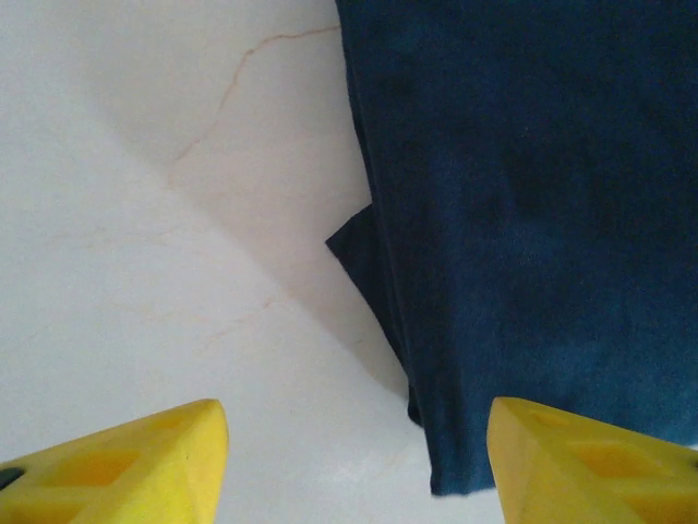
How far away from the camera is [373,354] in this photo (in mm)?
183

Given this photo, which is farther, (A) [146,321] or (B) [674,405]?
(A) [146,321]

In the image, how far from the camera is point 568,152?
0.519 ft

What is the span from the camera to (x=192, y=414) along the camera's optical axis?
0.271ft

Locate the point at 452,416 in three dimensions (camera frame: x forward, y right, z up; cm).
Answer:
(14.8, 3.5, -5.4)

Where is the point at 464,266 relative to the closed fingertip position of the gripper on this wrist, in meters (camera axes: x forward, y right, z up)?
(0.054, 0.038, 0.033)

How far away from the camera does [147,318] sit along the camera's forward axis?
0.592 ft

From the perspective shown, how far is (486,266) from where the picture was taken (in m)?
0.148

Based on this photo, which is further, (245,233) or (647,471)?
(245,233)

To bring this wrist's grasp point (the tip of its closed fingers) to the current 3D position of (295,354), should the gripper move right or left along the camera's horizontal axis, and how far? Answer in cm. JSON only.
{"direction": "left", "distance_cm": 2.5}

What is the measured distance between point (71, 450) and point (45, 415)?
146 millimetres

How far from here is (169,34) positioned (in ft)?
0.566

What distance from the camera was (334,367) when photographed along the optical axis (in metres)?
0.184

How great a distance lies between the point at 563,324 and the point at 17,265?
0.215 metres

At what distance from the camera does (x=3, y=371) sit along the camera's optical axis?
180mm

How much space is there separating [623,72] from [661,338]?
0.102 meters

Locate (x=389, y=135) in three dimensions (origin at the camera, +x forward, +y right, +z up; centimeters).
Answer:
(15.3, 1.4, 4.5)

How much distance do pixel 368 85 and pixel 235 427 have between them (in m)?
0.150

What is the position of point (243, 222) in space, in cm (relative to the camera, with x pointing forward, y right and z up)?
(17.9, -4.4, 1.6)

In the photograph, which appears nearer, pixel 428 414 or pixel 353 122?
pixel 428 414

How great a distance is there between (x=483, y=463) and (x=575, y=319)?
59 mm

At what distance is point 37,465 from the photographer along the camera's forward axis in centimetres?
6.5

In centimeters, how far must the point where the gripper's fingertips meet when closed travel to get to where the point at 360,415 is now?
9.8

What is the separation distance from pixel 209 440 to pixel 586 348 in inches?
5.02

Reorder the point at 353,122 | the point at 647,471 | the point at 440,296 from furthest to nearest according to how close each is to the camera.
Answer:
the point at 353,122 > the point at 440,296 > the point at 647,471

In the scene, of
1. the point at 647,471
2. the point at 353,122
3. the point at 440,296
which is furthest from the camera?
the point at 353,122

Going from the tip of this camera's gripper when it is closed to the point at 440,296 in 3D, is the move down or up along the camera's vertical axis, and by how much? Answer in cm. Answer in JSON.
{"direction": "up", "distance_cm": 2.3}
